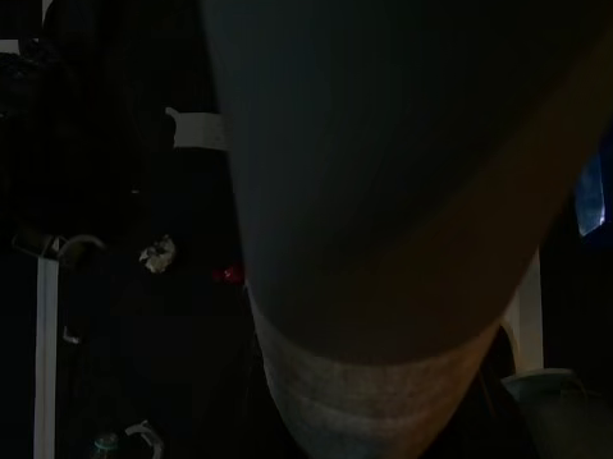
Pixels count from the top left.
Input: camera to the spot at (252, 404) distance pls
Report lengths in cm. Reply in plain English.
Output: About 6.7 centimeters.
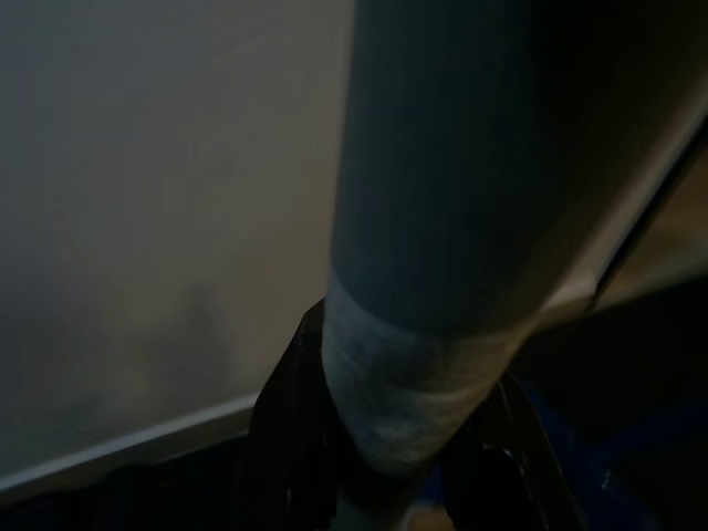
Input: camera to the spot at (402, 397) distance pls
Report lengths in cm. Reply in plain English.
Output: About 5.8 centimeters.
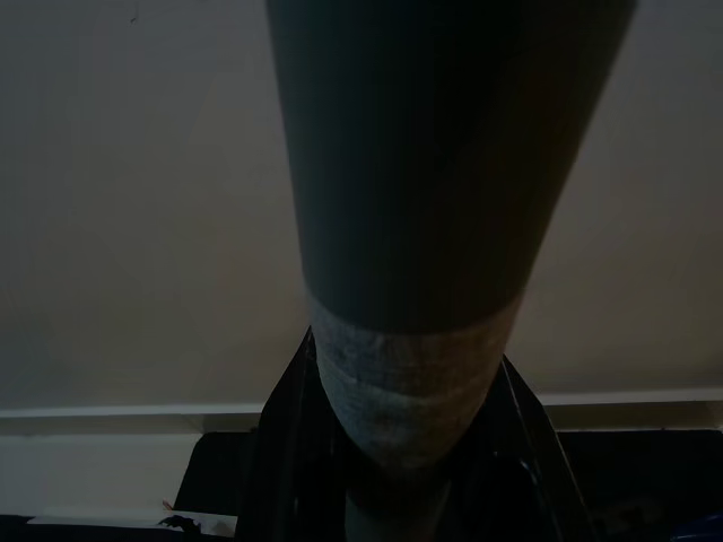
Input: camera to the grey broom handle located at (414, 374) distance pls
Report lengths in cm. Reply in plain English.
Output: About 5.7 centimeters.
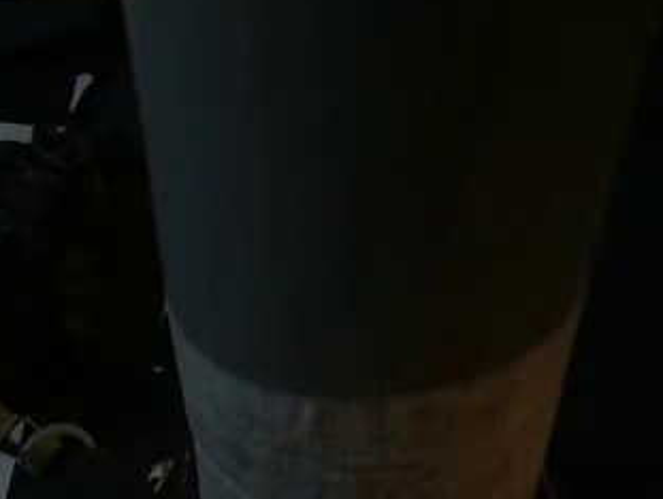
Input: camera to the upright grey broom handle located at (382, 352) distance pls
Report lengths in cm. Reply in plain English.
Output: About 5.5 centimeters.
